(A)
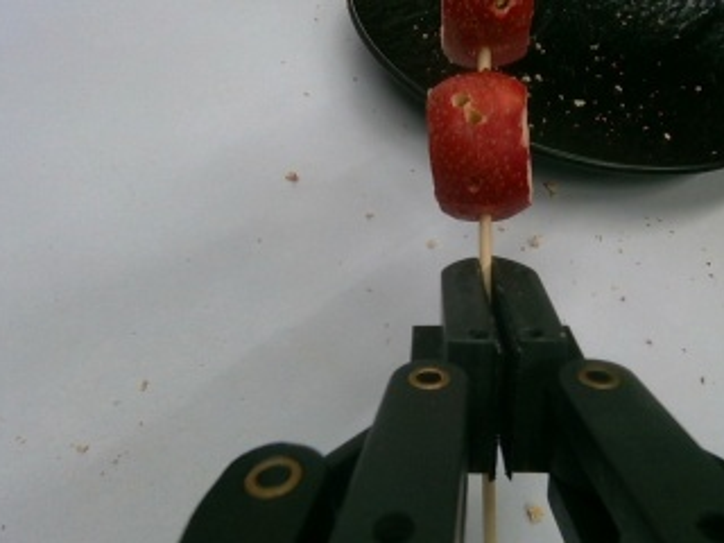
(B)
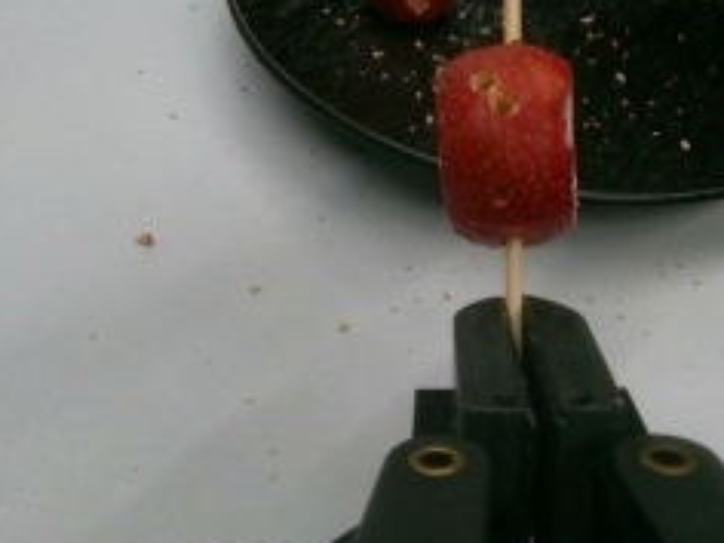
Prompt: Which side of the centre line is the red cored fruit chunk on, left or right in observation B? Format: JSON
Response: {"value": "right"}

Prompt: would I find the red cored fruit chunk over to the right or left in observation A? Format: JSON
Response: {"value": "right"}

